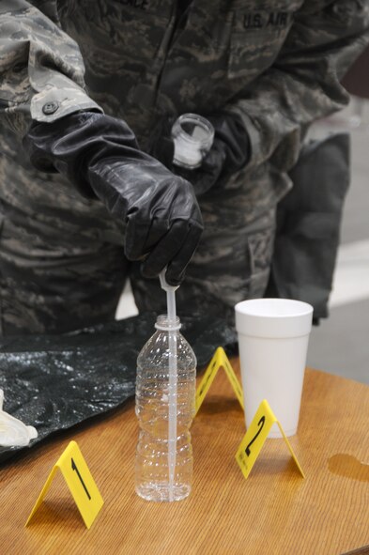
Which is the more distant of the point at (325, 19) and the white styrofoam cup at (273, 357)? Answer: the point at (325, 19)
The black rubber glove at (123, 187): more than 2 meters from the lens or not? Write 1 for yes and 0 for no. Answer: 0
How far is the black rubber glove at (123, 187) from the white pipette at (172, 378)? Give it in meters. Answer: about 0.223 meters
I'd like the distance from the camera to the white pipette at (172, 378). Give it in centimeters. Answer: about 146.8 centimeters
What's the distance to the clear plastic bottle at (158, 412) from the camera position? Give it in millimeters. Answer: about 1569 millimeters
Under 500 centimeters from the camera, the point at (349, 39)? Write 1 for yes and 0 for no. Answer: 1
